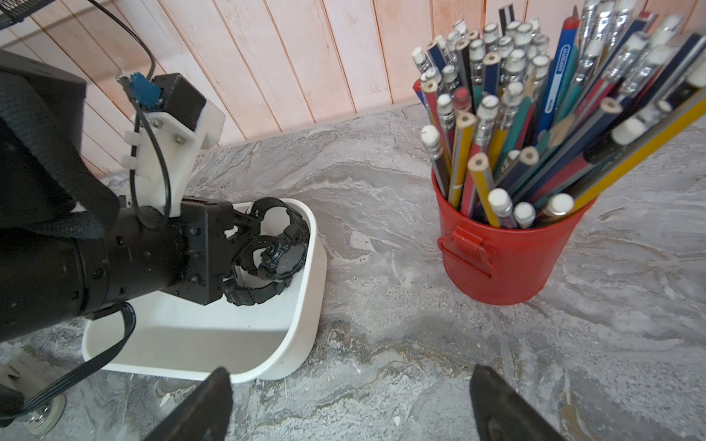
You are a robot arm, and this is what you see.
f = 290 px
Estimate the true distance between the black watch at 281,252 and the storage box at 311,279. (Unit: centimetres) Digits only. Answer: 4.5
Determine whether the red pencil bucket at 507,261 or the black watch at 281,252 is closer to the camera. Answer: red pencil bucket
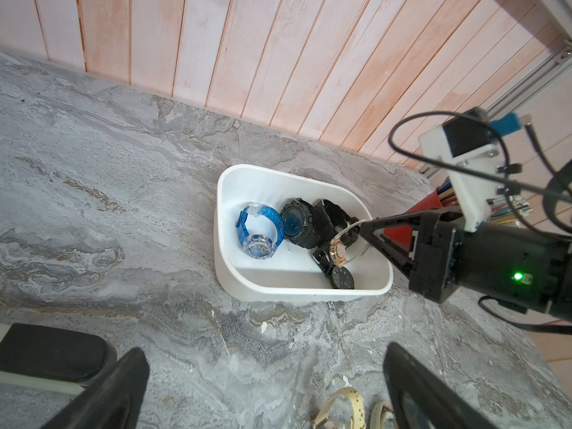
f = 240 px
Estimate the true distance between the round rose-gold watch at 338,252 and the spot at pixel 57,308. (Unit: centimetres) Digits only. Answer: 31.1
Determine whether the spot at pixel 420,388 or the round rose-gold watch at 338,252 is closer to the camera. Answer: spot at pixel 420,388
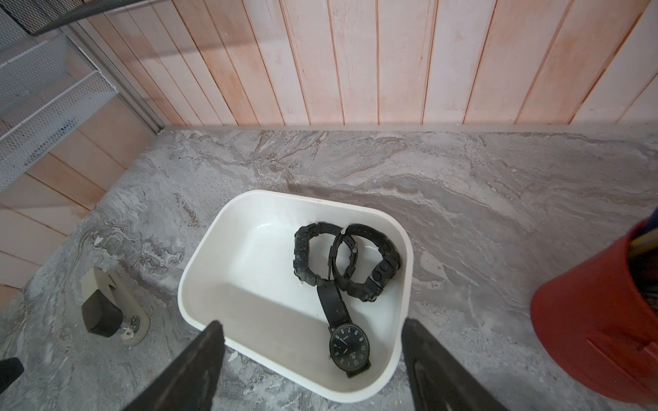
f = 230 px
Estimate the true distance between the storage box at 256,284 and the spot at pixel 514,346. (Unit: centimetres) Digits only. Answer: 28.5
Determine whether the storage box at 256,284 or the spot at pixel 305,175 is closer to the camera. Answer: storage box at 256,284
